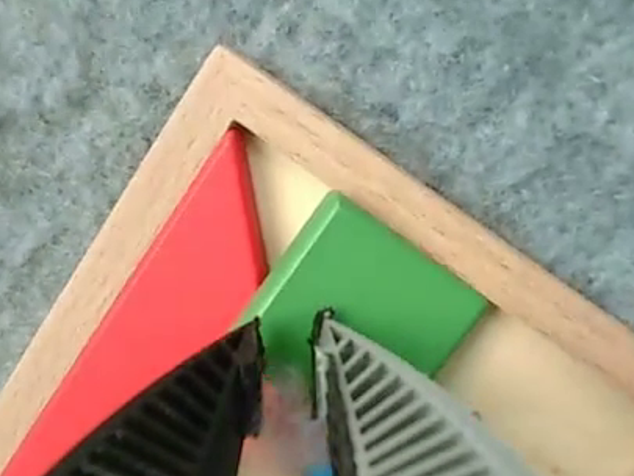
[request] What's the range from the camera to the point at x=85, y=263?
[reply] 13.5 centimeters
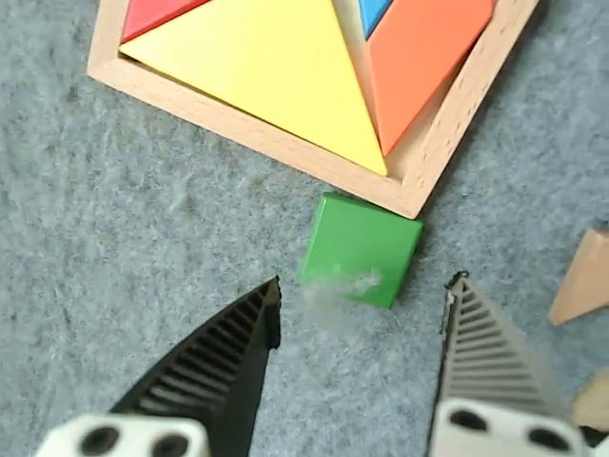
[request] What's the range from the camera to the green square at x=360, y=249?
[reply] 14.6 centimeters
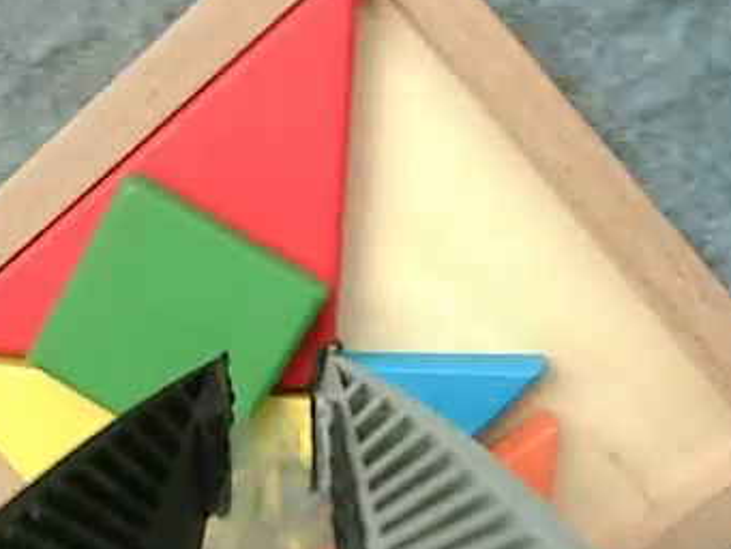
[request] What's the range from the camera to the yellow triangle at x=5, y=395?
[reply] 15.8 centimeters
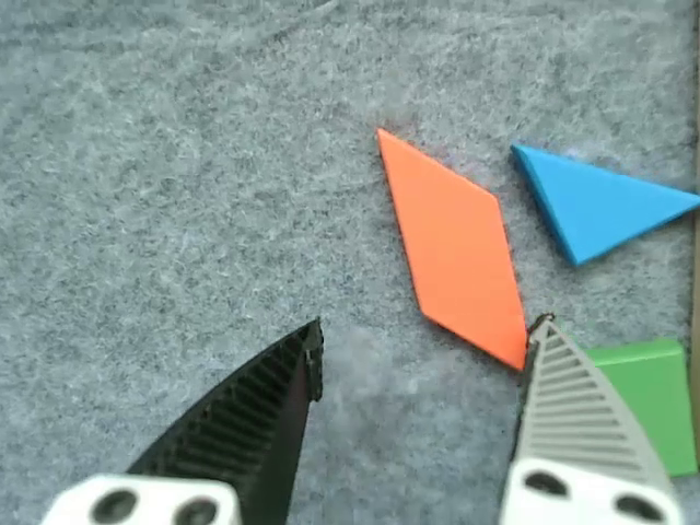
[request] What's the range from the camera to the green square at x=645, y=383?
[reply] 12.4 centimeters
